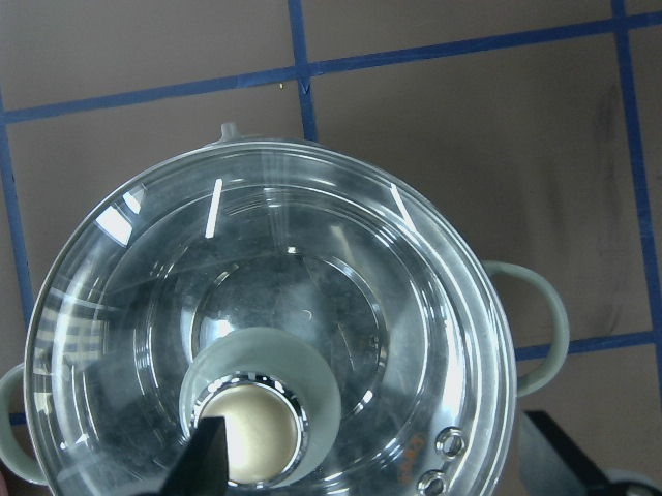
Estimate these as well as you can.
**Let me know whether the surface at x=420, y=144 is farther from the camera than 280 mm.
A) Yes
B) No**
A

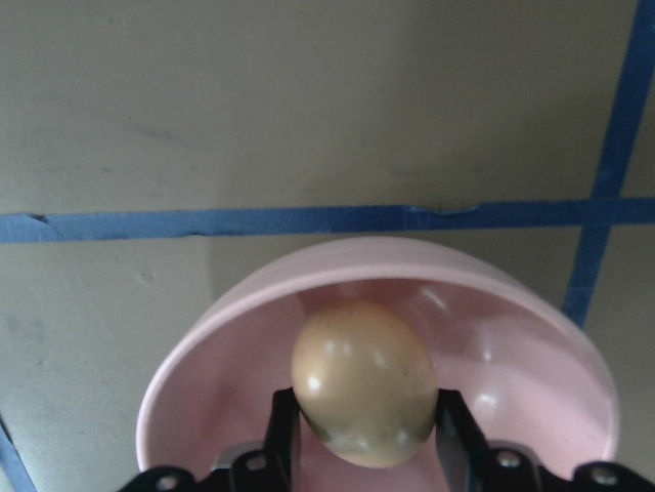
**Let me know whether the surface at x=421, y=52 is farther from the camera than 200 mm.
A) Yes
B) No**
B

